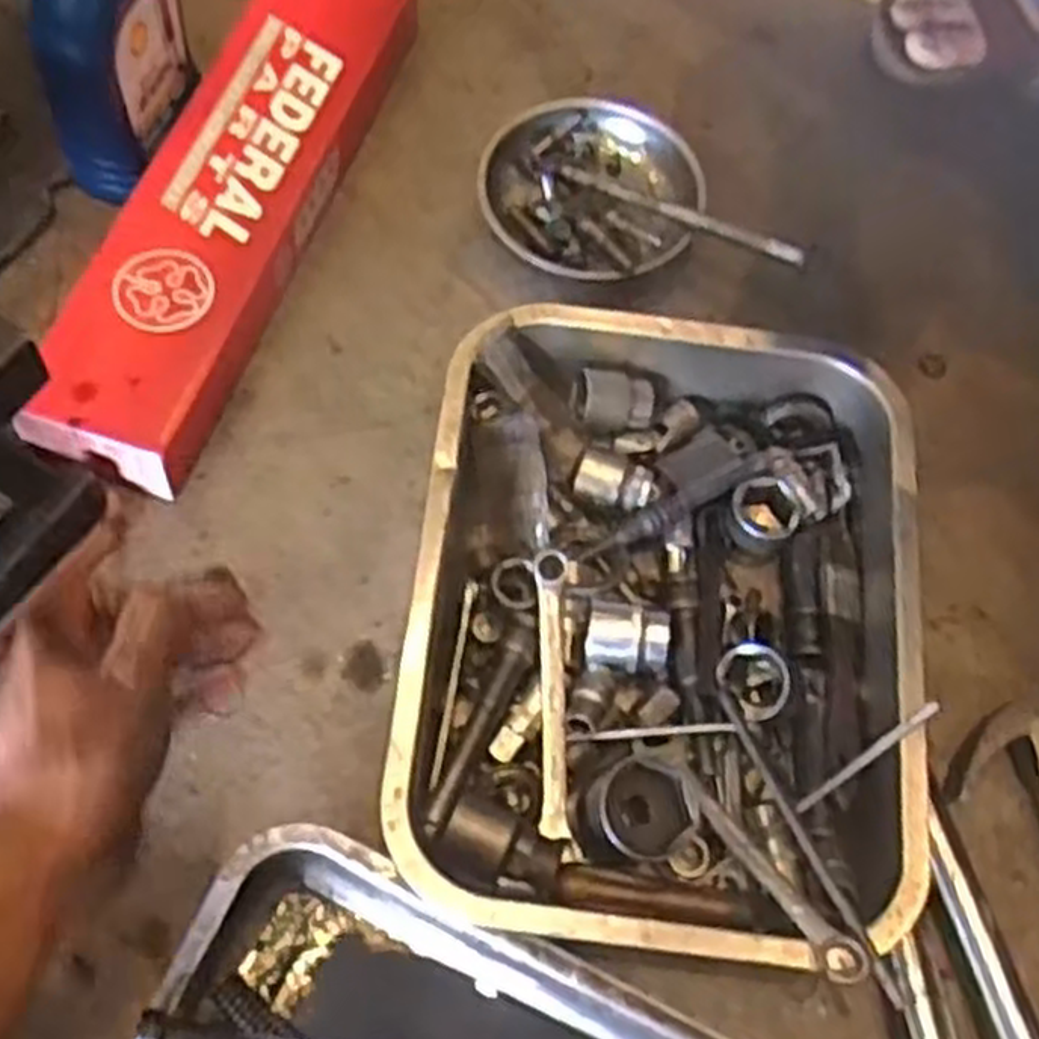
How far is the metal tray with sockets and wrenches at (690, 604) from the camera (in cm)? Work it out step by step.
Edge pixels: (656, 314), (656, 953)
Real size ≈ 34.8 cm
Apparent size = 953 - 314 = 639 px
Focal length ≈ 1140 px
Depth = focal length × real size / apparent size = 1140 × 34.8 / 639 = 62.1 cm
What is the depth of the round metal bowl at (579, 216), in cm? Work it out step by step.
Edge pixels: (477, 194), (707, 194)
Real size ≈ 15.3 cm
Apparent size = 707 - 477 = 230 px
Depth = focal length × real size / apparent size = 1140 × 15.3 / 230 = 75.8 cm
